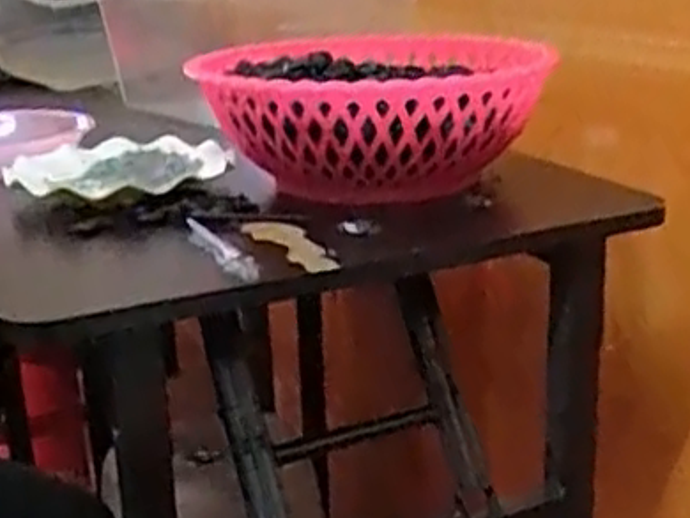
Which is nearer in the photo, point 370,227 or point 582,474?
point 370,227

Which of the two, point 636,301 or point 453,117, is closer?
point 453,117

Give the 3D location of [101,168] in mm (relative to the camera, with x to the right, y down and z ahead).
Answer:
(-222, -83, 971)

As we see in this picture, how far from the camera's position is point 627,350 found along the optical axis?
1.219 m

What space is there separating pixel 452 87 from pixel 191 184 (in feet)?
0.759

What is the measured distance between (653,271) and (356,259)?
57.1cm

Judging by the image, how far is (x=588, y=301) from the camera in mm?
804

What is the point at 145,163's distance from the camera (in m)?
0.974

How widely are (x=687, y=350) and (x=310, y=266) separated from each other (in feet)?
2.152

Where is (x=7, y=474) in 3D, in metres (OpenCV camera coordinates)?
(-0.284, 0.182, 0.899)

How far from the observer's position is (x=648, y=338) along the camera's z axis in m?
1.202

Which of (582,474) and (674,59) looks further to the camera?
(674,59)

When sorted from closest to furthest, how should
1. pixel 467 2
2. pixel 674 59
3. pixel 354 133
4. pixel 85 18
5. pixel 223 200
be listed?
pixel 354 133, pixel 223 200, pixel 674 59, pixel 467 2, pixel 85 18

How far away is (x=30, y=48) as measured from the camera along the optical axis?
1.649 metres

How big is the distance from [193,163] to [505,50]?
31.8 cm

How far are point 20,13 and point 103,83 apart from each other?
0.179m

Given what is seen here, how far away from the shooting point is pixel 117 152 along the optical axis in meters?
0.991

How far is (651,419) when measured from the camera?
4.018ft

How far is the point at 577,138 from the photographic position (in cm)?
118.1

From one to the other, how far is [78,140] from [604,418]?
26.44 inches

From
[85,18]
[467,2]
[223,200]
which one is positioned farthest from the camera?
[85,18]

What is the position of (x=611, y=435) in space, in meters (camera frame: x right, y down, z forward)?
(0.317, 0.211, 1.240)

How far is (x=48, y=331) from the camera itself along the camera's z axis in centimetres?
63.5
